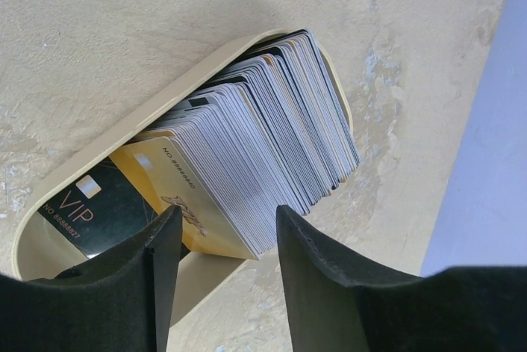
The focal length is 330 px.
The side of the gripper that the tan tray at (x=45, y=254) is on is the left.
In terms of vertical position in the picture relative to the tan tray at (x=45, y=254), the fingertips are further up.
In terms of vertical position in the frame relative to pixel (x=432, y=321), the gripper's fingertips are further up.
